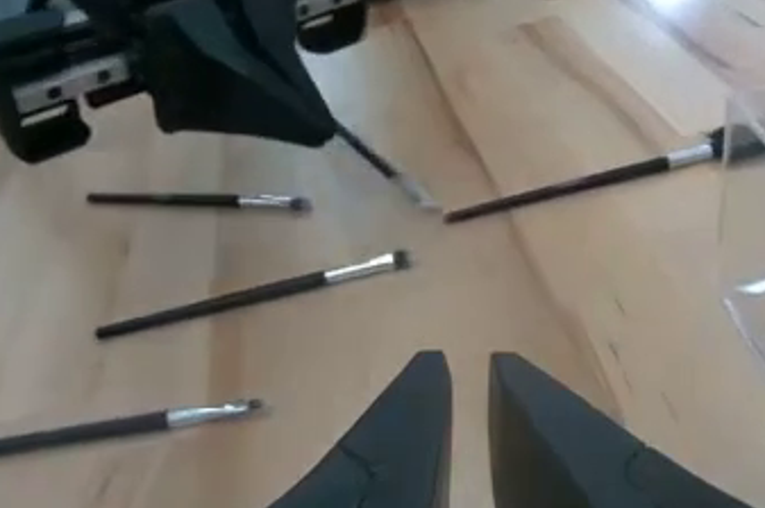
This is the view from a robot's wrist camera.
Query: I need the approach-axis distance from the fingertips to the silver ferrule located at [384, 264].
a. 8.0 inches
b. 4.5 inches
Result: a. 8.0 inches
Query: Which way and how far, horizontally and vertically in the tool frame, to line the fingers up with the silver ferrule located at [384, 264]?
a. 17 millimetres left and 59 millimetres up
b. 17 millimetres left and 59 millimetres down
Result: b. 17 millimetres left and 59 millimetres down
